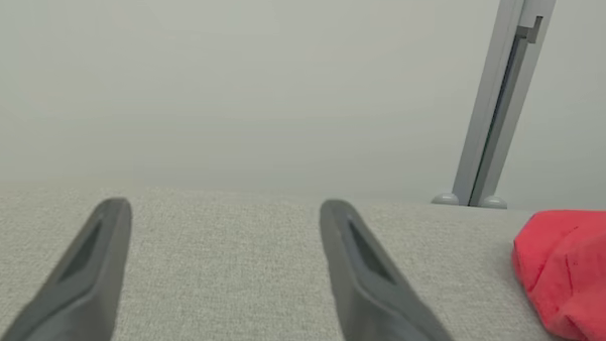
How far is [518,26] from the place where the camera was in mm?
690

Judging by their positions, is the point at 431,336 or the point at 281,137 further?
the point at 281,137

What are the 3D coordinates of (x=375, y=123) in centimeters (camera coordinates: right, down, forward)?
(10.2, -6.5, 72.6)

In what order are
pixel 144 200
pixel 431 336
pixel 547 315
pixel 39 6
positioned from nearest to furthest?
pixel 431 336
pixel 547 315
pixel 144 200
pixel 39 6

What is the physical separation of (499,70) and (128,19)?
0.510 metres

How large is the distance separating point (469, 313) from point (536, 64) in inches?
19.45

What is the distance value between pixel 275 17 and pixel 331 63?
3.83 inches

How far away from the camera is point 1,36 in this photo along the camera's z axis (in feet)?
2.181

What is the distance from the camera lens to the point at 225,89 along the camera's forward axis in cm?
70.2

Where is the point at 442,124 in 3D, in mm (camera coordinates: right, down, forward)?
(194, -63, 728)

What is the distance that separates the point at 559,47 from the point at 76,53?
65.9 centimetres

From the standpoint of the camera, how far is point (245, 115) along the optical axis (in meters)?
0.718

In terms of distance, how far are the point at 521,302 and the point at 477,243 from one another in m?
0.076

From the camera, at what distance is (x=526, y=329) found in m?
0.306

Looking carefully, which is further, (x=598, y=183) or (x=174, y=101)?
(x=598, y=183)

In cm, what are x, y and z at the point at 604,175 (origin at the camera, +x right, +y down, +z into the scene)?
(43.5, 0.8, 76.6)

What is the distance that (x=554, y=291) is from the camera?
0.311 meters

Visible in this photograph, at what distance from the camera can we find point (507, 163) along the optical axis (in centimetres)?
76.0

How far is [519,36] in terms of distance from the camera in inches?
27.35

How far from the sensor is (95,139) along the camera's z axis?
0.733 m

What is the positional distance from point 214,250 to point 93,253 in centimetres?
27.6

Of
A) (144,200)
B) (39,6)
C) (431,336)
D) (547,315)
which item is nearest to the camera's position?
(431,336)

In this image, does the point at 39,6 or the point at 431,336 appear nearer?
the point at 431,336
